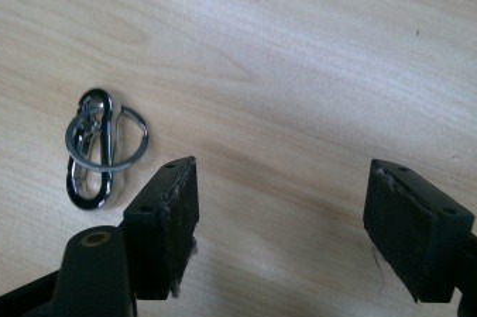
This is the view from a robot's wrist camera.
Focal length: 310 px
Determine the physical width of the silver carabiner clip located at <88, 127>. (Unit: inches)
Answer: 1.0 in.
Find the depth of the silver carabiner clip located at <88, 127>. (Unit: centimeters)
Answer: 12.2 cm.
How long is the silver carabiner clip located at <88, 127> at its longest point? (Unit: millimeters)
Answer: 41 mm.
